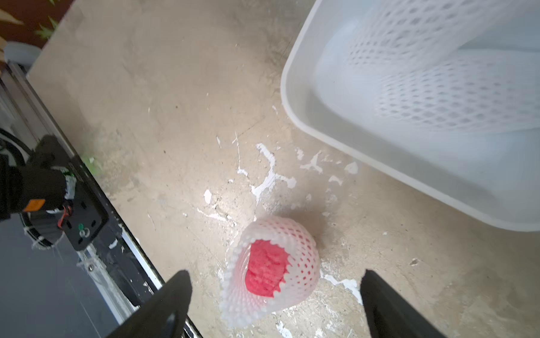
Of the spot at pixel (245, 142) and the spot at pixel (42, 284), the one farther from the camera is the spot at pixel (42, 284).
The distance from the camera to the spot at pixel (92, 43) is 14.5 inches.
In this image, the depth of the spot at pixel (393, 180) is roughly 8.7 inches.
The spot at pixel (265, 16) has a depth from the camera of 11.0 inches.
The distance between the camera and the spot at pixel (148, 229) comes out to 12.0 inches.
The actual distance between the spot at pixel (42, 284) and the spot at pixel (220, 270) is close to 12.9 inches.
